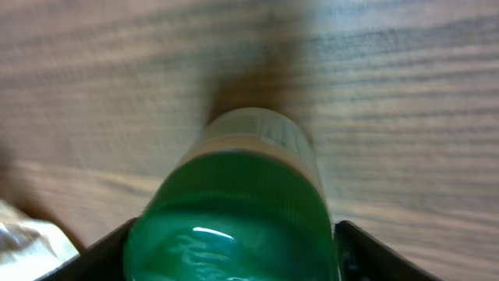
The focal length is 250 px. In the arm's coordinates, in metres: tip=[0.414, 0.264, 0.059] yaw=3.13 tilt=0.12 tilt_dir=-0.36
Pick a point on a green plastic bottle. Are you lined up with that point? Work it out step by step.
Green plastic bottle: at (232, 225)
Where the gripper would land: (259, 159)
Offset right in the picture ≈ 0.001 m
Offset up in the picture ≈ 0.028 m, ignoring height (the point only appears below the landing spot because of the viewpoint)
Picture right, in the arm's axes = (cos(yaw), sin(yaw)) = (cos(3.13), sin(3.13)) = (-1.000, 0.012)
Picture up, in the arm's axes = (-sin(yaw), cos(yaw)) = (-0.012, -1.000)
Move = offset right × picture right + offset up × picture up = 0.001 × (-1.000, 0.012) + 0.028 × (-0.012, -1.000) = (-0.001, -0.028) m
New position = tip + move = (0.414, 0.264) + (-0.001, -0.028) = (0.413, 0.236) m
Distance to move = √((-0.001)² + (-0.028)²) = 0.028 m
Lined up (within 0.02 m)? 0.028 ≥ 0.02, so no
